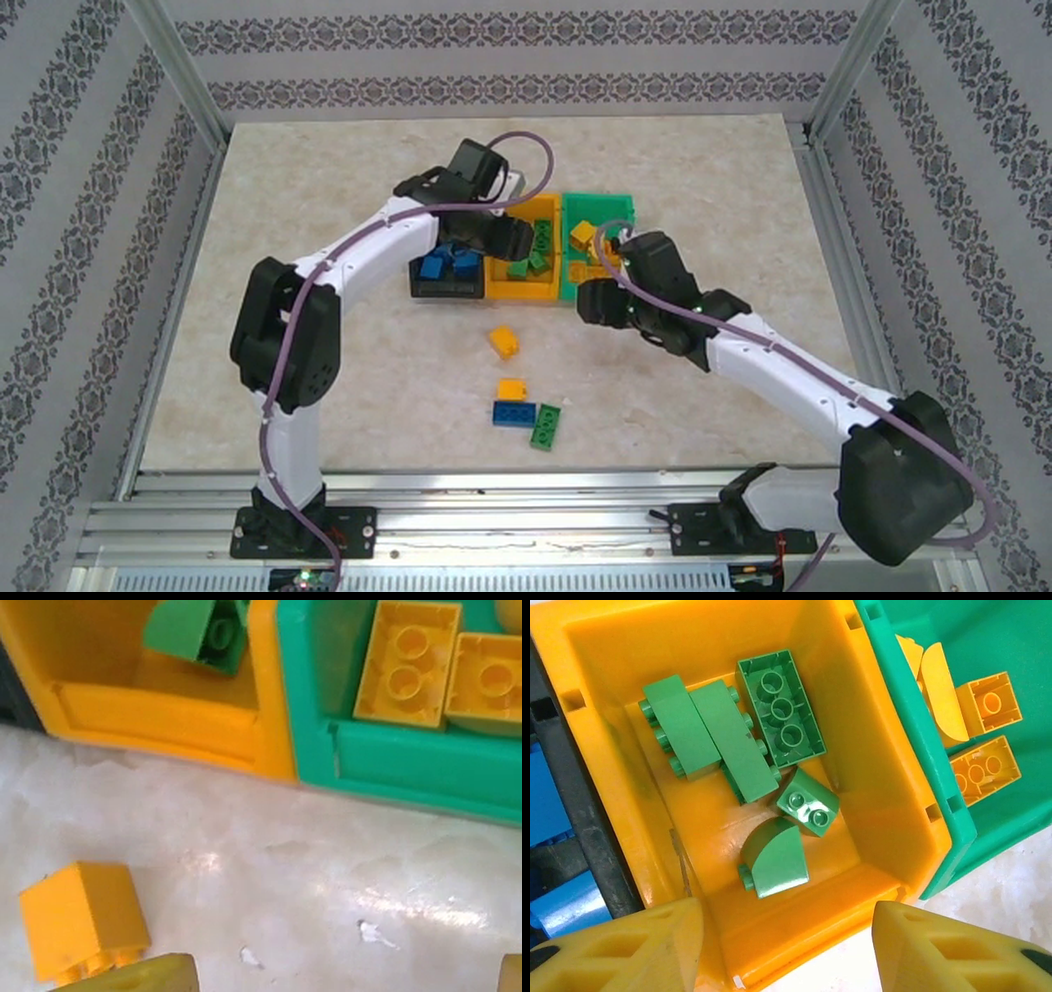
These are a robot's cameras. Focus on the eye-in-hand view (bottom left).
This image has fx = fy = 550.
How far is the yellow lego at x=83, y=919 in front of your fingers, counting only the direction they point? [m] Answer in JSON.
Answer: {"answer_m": 0.10}
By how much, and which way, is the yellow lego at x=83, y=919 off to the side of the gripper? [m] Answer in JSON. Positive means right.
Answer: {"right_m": -0.10}
